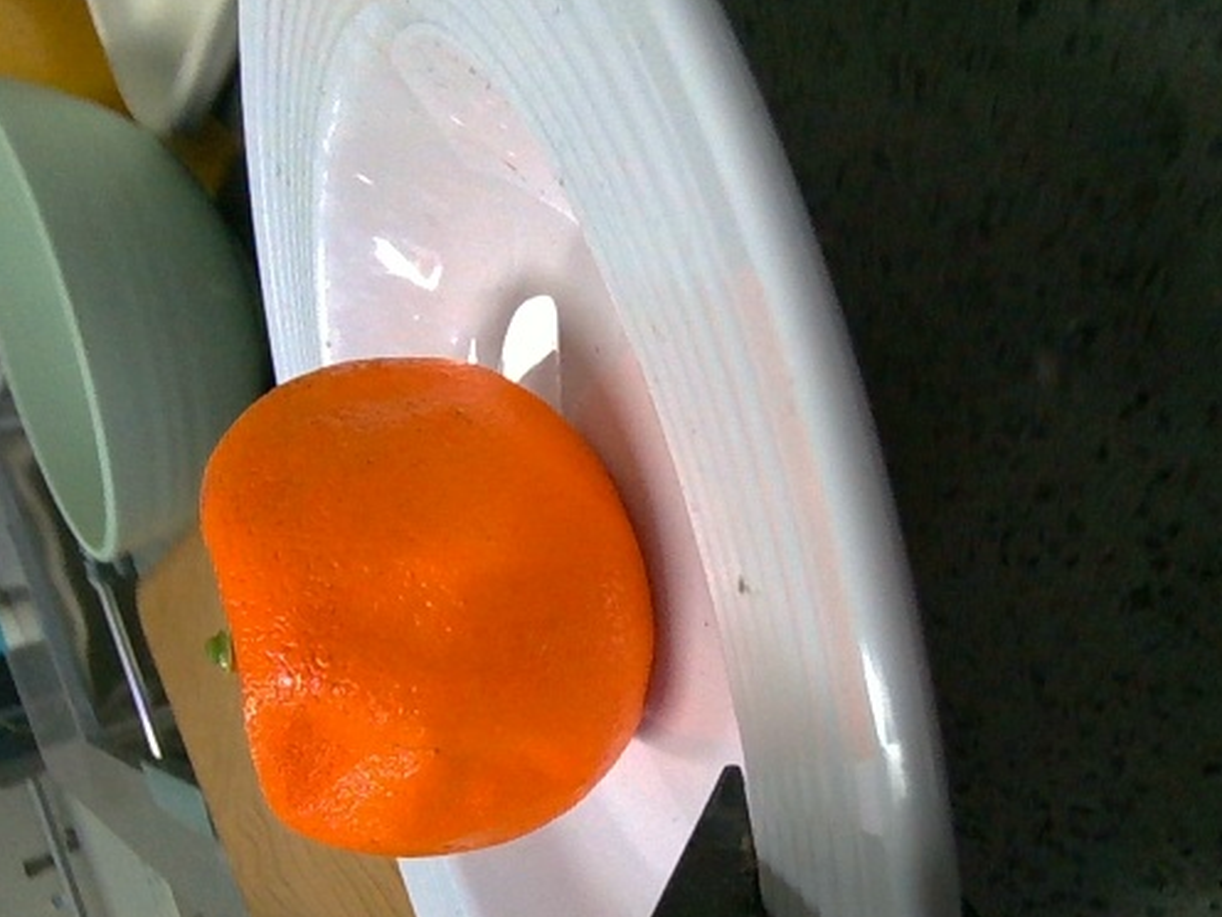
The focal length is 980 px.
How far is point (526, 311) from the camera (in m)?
0.16
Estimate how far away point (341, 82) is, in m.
0.15
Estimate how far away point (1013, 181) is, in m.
0.11
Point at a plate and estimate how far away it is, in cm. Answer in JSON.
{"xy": [710, 415], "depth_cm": 6.9}
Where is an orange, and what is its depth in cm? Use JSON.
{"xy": [427, 600], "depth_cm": 12.5}
